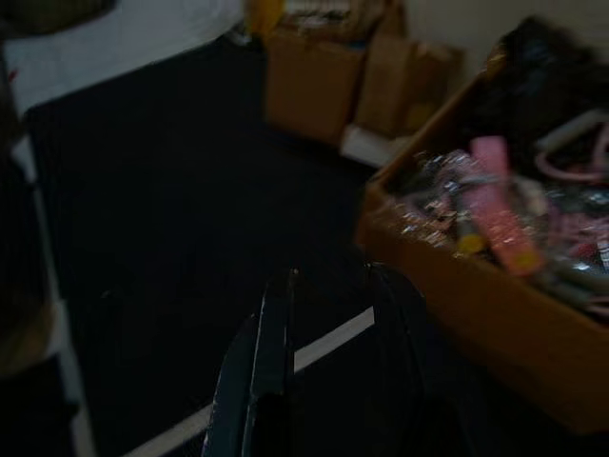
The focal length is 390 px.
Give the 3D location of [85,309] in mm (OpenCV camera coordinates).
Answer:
(-508, 197, 901)

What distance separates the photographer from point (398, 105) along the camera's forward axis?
0.89 m

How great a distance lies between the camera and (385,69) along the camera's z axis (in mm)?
882

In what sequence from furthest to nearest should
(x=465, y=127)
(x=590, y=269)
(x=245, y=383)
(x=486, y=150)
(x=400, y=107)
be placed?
1. (x=400, y=107)
2. (x=465, y=127)
3. (x=486, y=150)
4. (x=590, y=269)
5. (x=245, y=383)

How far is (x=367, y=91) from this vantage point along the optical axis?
92.7 cm

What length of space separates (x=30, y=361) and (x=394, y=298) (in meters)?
1.01

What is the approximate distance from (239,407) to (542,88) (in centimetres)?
71.4

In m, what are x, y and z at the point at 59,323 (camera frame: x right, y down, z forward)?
(-0.559, 0.224, 0.888)

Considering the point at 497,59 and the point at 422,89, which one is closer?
the point at 497,59

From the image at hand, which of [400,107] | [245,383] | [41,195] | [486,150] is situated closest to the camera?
[245,383]

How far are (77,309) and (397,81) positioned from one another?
895 mm

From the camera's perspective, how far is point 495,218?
49.1 centimetres

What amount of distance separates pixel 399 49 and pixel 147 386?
88.1cm

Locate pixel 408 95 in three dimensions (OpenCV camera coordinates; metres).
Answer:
(0.234, -0.292, 0.891)

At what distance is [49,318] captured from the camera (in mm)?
897

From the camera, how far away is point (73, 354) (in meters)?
0.84

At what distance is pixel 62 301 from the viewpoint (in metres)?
0.92

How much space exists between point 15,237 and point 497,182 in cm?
98.5

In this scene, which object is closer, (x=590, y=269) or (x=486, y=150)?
(x=590, y=269)

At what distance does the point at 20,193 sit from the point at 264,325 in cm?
118.4

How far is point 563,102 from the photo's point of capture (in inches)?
24.17

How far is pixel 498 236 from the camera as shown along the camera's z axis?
0.49 m

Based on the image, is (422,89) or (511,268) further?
(422,89)
